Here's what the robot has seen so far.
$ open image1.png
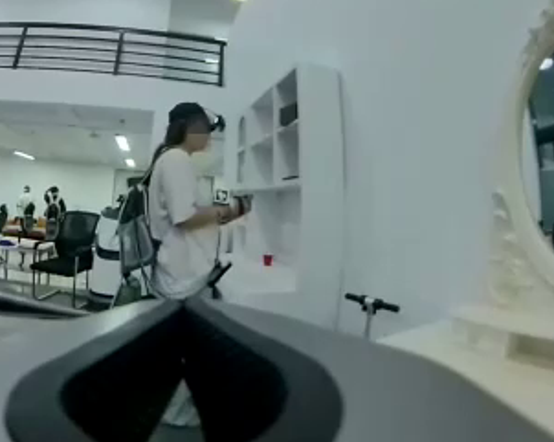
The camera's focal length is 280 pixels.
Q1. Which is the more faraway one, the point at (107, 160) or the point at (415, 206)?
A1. The point at (107, 160)

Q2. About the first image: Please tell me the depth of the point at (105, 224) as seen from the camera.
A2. 2.13 m

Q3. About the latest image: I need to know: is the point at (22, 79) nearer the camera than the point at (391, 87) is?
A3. No

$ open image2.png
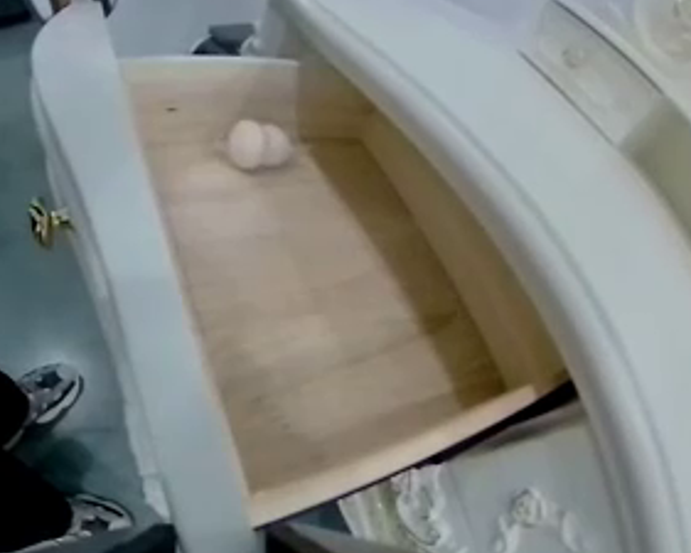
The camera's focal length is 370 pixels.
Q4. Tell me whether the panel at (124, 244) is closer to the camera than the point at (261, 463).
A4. Yes

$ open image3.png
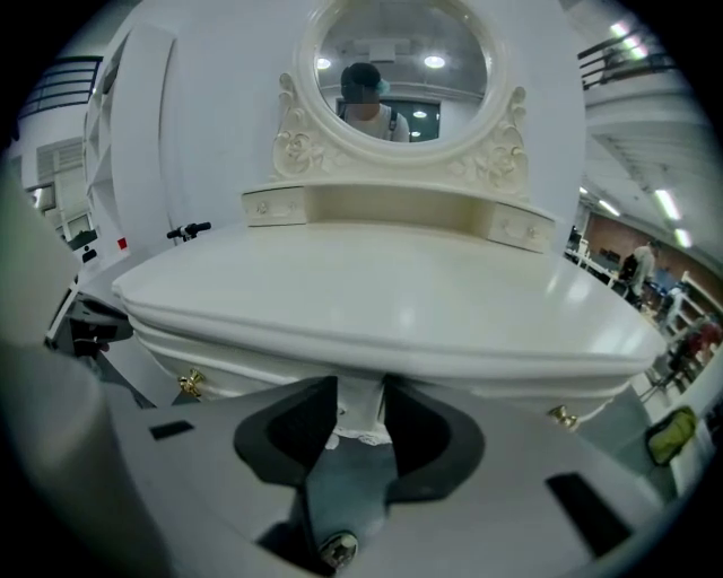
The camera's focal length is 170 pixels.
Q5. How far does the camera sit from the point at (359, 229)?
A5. 0.29 m

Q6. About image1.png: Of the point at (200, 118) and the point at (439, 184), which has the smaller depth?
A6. The point at (439, 184)

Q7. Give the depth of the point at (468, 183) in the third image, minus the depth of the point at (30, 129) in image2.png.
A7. -0.60 m

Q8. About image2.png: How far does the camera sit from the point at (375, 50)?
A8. 0.23 m

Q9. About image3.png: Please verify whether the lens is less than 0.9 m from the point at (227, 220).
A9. Yes

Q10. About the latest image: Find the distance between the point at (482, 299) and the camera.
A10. 0.12 m

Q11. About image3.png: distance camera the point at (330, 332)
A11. 0.09 m

